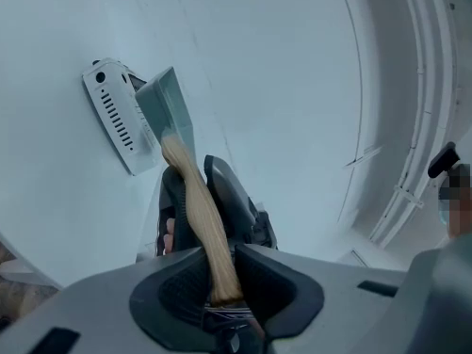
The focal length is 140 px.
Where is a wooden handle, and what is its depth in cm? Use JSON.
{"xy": [202, 210], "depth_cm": 10.7}
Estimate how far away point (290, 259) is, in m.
0.075
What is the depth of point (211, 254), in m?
0.097
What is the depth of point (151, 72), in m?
0.476
